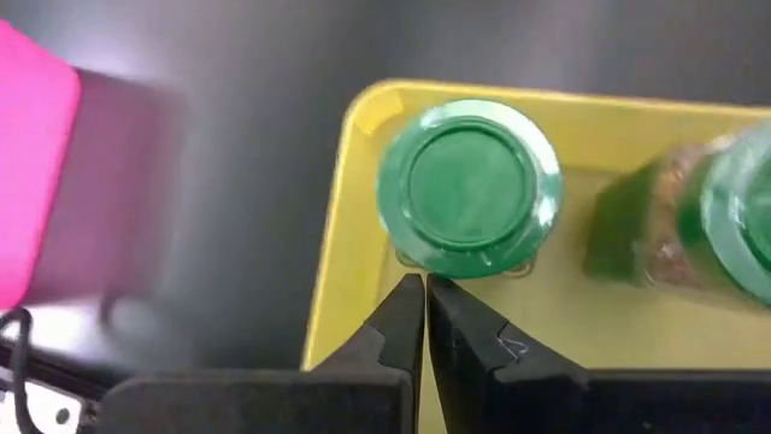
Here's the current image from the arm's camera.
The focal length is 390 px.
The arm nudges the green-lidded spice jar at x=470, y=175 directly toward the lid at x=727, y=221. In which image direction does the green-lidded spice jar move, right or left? right
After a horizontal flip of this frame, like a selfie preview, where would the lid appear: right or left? left
